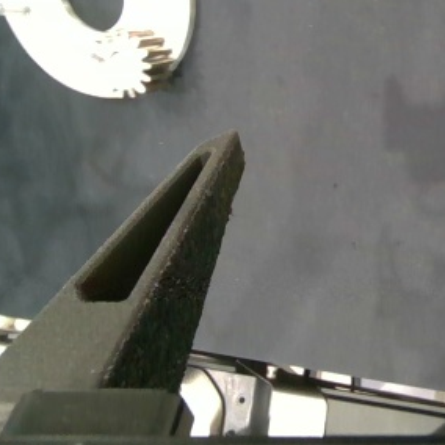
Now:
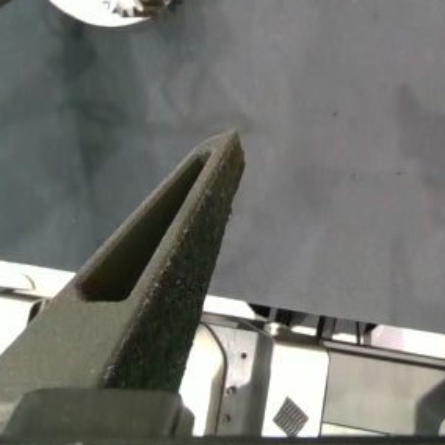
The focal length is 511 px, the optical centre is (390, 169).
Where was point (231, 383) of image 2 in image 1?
[229, 427]
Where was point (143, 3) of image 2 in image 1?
[144, 84]
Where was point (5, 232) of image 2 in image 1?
[2, 288]
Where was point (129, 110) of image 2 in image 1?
[128, 176]
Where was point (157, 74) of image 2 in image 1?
[156, 143]
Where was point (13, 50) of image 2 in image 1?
[9, 115]
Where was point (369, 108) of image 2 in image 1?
[368, 182]
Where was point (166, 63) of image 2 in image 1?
[166, 132]
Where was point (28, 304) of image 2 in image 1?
hidden
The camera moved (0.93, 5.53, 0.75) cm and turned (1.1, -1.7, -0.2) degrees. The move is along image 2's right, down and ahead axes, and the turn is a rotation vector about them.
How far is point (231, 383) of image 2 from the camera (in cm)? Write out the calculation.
Match in image 1: (229, 427)
Lens distortion: small
With the camera's turn undone = (229, 427) rotated by (-1.1, 1.7, 0.2) degrees = (243, 437)
Parallax in y = 437 - 383 = 54 px
Pixels from centre = 437 - 169 = 268 px
Depth = (focal length × move down - pixels from centre × move ahead) / parallax = (511 × 5.53 - 268 × 0.75) / 54 = (2825.83 - 201) / 54 = 2624.83 / 54 = 48.6 cm
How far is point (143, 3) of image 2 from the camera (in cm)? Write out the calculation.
Match in image 1: (144, 84)
Lens distortion: small
With the camera's turn undone = (144, 84) rotated by (-1.1, 1.7, 0.2) degrees = (163, 94)
Parallax in y = 94 - 3 = 91 px
Pixels from centre = 94 - 169 = -75 px
Depth = (focal length × move down - pixels from centre × move ahead) / parallax = (511 × 5.53 - (-75) × 0.75) / 91 = (2825.83 - (-56.25)) / 91 = 2882.08 / 91 = 31.7 cm
